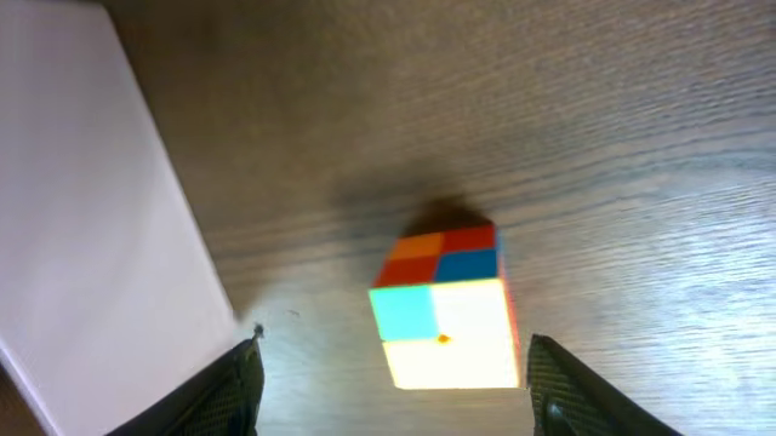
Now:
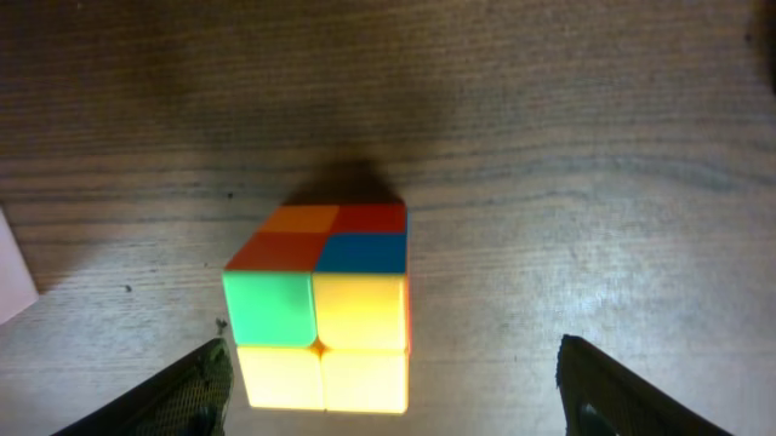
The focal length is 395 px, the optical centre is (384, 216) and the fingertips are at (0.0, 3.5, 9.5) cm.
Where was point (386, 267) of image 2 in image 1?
[484, 274]
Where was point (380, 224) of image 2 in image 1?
[475, 242]
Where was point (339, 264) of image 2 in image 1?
[449, 275]
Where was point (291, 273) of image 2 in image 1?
[415, 286]
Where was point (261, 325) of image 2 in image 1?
[399, 325]
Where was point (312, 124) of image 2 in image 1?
[414, 175]
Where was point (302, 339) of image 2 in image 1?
[429, 334]
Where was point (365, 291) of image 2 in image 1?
[471, 293]
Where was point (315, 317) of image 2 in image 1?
[437, 317]
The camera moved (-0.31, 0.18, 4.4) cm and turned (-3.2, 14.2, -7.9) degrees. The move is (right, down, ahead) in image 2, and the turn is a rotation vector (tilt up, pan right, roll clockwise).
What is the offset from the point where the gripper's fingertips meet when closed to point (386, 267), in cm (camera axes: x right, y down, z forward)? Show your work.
Same point in image 1: (484, 274)
Lens distortion: small, but there's too little parallax to triangulate reliably
Estimated depth ≈ 10.9 cm
Right of the camera = (x − centre x) × depth / focal length = (386 − 384) × 10.9 / 395 = 0.1 cm
Down from the camera = (y − centre y) × depth / focal length = (267 − 216) × 10.9 / 395 = 1.4 cm
Offset = (right, down, depth) − fingertips = (0.1, 1.4, 10.9) − (0.0, 3.5, 9.5) = (0.1, -2.1, 1.4) cm
Would the fingertips close on that exact spot? no
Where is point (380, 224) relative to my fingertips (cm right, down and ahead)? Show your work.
Same point in image 1: (475, 242)
Lens distortion: small
Corrected for the turn = (475, 242) rotated by (3.2, -14.2, 7.9) degrees = (373, 225)
Disparity in x = 373 − 380 = -7 px, too small to triangulate
Estimated depth ≈ 13.2 cm
Right of the camera = (x − centre x) × depth / focal length = (380 − 384) × 13.2 / 395 = -0.1 cm
Down from the camera = (y − centre y) × depth / focal length = (224 − 216) × 13.2 / 395 = 0.3 cm
Offset = (right, down, depth) − fingertips = (-0.1, 0.3, 13.2) − (0.0, 3.5, 9.5) = (-0.1, -3.2, 3.7) cm
Would the fingertips close on that exact spot? no
